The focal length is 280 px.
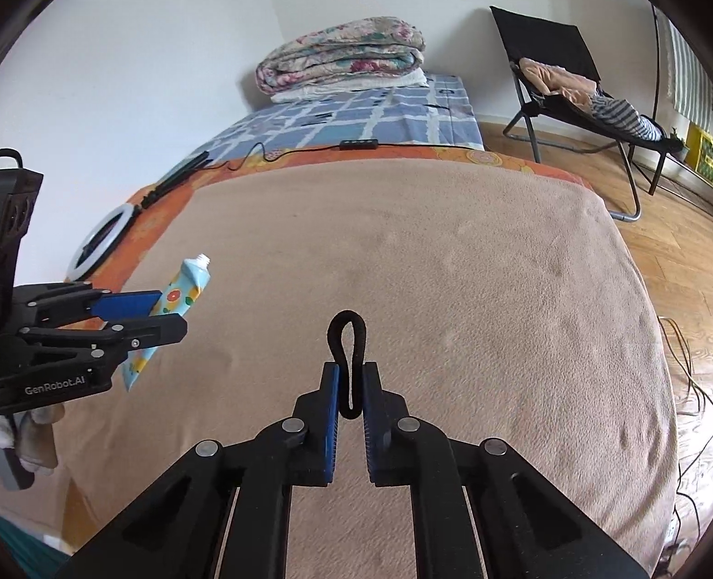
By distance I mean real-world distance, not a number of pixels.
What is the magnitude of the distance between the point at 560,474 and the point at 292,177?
433 millimetres

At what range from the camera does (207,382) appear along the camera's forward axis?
7.61 inches

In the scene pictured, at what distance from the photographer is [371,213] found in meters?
0.29

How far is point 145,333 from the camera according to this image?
0.406ft

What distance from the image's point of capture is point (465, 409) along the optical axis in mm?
156

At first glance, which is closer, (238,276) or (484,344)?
(484,344)

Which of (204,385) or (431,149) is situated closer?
(204,385)

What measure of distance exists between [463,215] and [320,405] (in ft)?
0.82

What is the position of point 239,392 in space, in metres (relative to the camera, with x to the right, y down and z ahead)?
(-0.086, 0.076, 0.185)

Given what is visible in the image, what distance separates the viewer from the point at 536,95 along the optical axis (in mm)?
590

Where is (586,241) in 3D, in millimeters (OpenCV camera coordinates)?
(251, -54, 227)

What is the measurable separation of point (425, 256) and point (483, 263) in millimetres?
52

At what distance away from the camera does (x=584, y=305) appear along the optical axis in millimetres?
186

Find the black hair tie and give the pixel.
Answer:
[347,346]

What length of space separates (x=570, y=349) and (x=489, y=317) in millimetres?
73

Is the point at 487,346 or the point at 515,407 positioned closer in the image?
the point at 515,407

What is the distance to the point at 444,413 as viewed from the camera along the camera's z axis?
6.18 inches

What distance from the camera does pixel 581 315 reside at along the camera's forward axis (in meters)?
0.18
